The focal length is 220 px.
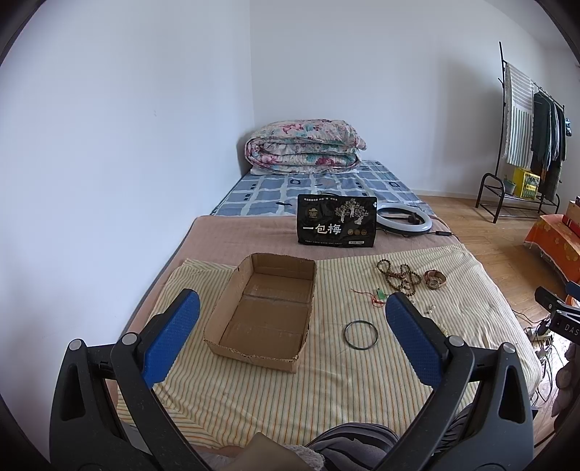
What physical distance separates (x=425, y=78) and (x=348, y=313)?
1971 millimetres

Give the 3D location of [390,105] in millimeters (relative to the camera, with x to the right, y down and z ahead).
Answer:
(817, -1000, 1492)

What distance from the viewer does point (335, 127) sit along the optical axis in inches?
47.85

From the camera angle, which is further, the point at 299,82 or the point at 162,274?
the point at 299,82

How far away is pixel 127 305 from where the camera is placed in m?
0.415

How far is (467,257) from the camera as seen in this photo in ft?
1.786

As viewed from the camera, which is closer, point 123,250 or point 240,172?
point 123,250

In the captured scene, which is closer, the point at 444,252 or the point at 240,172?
the point at 444,252

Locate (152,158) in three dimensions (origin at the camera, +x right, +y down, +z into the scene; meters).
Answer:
(-0.384, -0.196, 0.515)

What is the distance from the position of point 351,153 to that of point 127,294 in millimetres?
1311

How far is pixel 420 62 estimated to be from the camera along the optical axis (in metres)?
1.242

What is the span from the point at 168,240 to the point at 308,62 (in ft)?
5.236

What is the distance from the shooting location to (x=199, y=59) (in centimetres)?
65.9

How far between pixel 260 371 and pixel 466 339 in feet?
1.398

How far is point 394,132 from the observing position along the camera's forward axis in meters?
1.603

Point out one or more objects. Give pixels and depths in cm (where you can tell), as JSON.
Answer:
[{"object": "black snack bag", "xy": [337, 225], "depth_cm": 64.0}, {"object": "folded quilt", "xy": [305, 147], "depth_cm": 128.6}, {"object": "empty cardboard box", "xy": [266, 308], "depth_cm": 45.4}, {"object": "dark bangle", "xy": [361, 330]}]

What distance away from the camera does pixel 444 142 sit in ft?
5.159

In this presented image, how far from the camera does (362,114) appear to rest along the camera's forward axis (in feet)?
5.111
